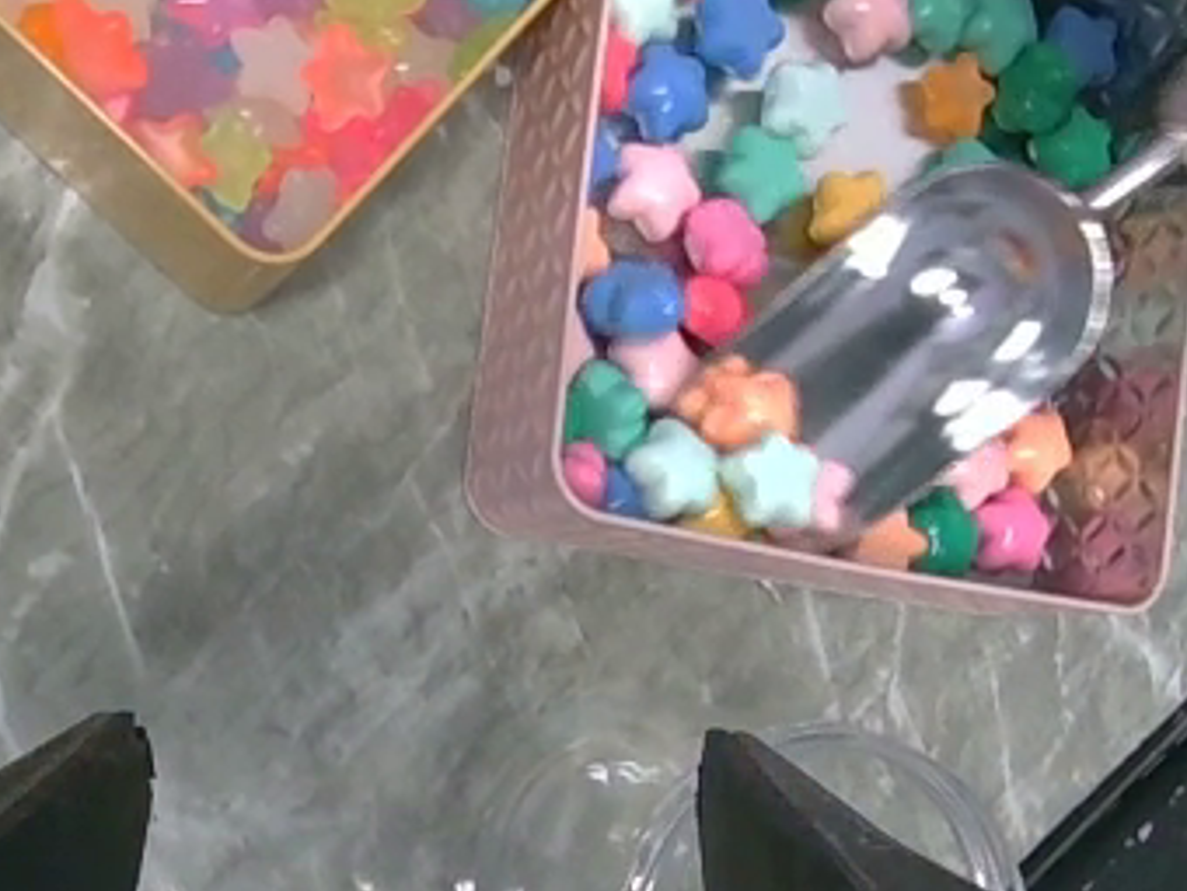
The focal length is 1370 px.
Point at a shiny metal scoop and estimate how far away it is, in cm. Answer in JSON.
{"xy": [958, 305], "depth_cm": 31.1}
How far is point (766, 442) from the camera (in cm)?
31.7
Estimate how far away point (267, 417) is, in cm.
30.8
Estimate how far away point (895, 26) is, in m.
0.347
